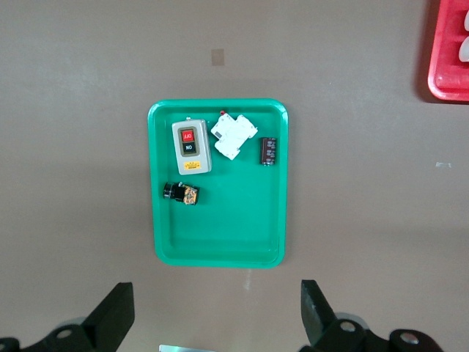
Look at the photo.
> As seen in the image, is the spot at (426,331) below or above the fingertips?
below
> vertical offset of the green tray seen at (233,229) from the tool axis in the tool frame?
down: 0.079 meters
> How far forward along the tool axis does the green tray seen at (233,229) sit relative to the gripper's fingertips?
0.421 meters
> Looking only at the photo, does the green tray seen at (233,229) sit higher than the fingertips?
yes
